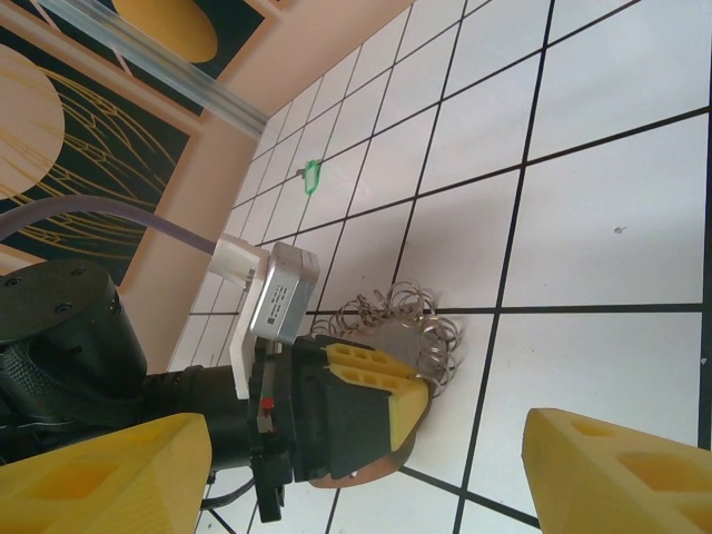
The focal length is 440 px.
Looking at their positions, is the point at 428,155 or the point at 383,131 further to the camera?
the point at 383,131

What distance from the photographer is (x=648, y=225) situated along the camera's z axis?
207 mm

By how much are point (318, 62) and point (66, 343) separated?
63.6 centimetres

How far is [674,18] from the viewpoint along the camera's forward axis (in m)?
0.241

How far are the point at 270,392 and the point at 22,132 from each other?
71.5 centimetres

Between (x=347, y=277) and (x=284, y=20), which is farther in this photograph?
(x=284, y=20)

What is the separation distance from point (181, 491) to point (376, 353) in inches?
7.80

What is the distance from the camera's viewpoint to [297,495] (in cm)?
32.6

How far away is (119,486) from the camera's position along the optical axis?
0.206 ft

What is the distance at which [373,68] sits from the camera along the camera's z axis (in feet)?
1.793

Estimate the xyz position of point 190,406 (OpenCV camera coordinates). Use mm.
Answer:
(-84, 68, 222)

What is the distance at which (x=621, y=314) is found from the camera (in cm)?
20.0

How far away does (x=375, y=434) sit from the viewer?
0.757 feet

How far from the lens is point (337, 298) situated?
394mm

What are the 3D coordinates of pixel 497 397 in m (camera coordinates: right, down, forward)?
(0.075, 0.067, 0.232)

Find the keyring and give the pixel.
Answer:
(441, 333)

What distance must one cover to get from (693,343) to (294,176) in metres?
0.514

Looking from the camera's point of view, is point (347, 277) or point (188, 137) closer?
point (347, 277)

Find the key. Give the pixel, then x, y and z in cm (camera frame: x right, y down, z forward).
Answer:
(314, 171), at (-5.1, -12.4, 54.5)
